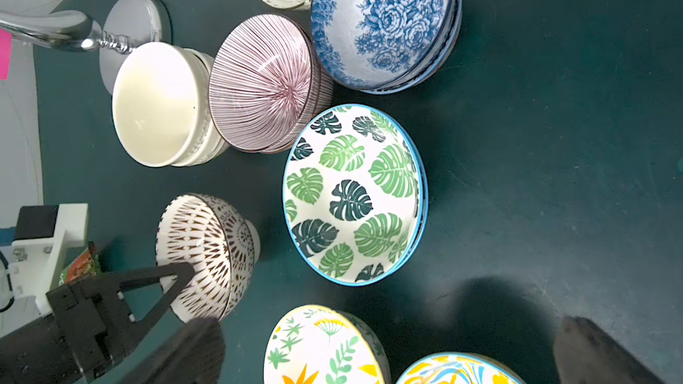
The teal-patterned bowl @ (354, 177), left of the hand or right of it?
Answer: left
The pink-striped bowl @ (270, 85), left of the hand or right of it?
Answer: left
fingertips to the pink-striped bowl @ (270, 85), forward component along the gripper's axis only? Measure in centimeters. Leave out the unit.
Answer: 27.5
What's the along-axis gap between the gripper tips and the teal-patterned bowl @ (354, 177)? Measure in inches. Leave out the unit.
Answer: 8.1
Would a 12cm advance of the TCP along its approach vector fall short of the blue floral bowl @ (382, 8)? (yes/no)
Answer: yes
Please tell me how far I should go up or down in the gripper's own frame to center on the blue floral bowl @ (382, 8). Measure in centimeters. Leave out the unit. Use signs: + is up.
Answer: 4.8
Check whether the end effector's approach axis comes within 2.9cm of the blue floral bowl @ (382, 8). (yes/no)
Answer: no
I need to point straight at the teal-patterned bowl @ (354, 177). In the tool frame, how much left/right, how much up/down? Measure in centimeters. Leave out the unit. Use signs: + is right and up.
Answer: [-2.3, -7.9]
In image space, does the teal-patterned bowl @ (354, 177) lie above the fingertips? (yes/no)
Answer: yes
